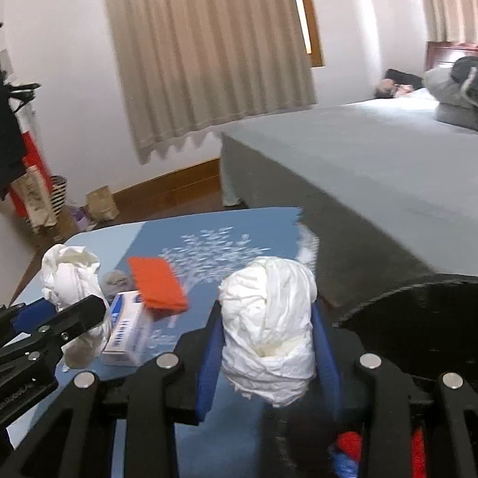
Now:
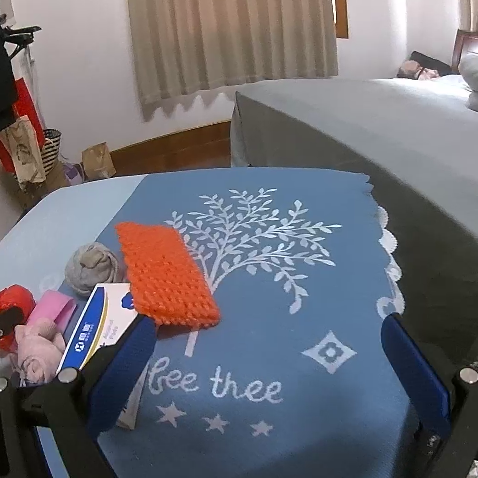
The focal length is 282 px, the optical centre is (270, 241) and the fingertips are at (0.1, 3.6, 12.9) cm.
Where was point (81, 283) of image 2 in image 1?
[108, 294]
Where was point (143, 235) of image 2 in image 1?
[145, 264]
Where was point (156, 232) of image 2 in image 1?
[154, 261]
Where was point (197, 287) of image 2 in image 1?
[176, 290]
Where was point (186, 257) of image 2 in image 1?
[171, 276]
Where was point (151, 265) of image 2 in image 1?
[150, 281]
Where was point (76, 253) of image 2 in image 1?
[104, 277]
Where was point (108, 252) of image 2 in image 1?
[124, 275]
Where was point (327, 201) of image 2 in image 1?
[266, 232]
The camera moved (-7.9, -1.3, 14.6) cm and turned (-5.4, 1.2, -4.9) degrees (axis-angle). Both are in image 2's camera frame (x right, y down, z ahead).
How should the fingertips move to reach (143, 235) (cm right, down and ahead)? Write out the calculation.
Match in image 1: (145, 264)
Lens distortion: small
Without the rotation = (145, 264) rotated by (5.4, -1.2, 4.9) degrees = (138, 226)
Shift in y = 226 − 235 = -9 px, too small to triangulate
Estimated depth ≈ 23.0 cm
Right of the camera ≈ -11.1 cm
Down from the camera ≈ -0.5 cm
From the fingertips = (right, down, depth) − fingertips = (-11.1, -0.5, 23.0) − (0.1, 3.6, 12.9) = (-11.2, -4.1, 10.1) cm
Between the fingers? no
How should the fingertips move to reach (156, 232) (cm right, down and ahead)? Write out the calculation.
Match in image 1: (154, 261)
Lens distortion: too large to triangulate
Estimated depth ≈ 24.5 cm
Right of the camera ≈ -10.4 cm
Down from the camera ≈ -0.8 cm
From the fingertips = (right, down, depth) − fingertips = (-10.4, -0.8, 24.5) − (0.1, 3.6, 12.9) = (-10.5, -4.4, 11.6) cm
Between the fingers? no
